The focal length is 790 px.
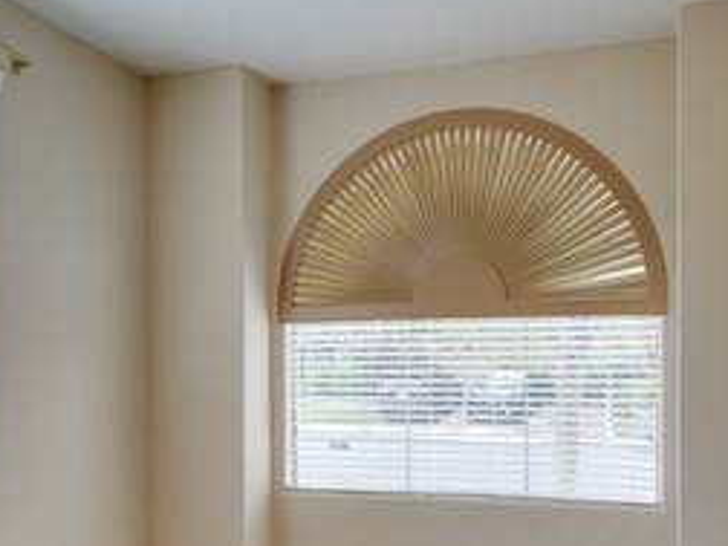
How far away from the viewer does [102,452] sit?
367 centimetres

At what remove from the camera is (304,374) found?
413cm

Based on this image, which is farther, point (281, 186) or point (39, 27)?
point (281, 186)

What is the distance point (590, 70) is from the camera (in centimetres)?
375

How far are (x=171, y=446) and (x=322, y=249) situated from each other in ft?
4.14

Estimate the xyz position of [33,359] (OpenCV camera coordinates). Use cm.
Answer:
(-136, 38, 330)

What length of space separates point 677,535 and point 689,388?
26.2 inches

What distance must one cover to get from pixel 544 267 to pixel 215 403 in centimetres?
173

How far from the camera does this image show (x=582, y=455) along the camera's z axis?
3571 millimetres

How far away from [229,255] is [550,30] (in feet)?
5.90

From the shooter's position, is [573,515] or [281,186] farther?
[281,186]

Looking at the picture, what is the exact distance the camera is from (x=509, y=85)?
152 inches

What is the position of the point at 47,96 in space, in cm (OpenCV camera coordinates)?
(-133, -72, 353)

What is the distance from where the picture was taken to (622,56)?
12.1ft

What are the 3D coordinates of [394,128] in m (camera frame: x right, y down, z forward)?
(0.16, -0.69, 4.03)

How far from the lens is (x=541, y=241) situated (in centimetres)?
376

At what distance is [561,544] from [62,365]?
2.39 meters

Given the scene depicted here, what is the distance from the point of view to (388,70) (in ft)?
13.3

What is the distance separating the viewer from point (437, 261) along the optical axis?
3.91m

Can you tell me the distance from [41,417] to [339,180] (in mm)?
1807
